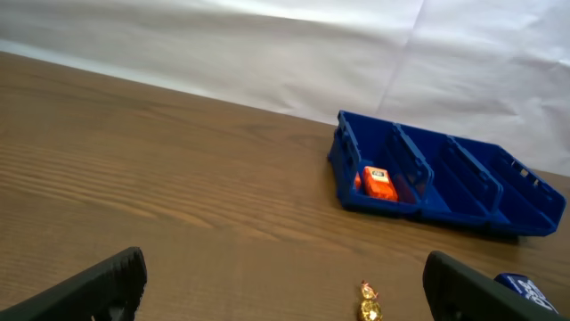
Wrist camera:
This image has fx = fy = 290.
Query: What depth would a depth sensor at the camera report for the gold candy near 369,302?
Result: approx. 269 mm
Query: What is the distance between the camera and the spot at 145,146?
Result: approx. 418 mm
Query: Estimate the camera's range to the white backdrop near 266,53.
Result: approx. 551 mm
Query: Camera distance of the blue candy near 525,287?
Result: approx. 308 mm
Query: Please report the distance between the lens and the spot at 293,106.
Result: approx. 602 mm
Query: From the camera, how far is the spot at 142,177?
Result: approx. 362 mm
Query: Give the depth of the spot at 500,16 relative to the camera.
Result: approx. 499 mm
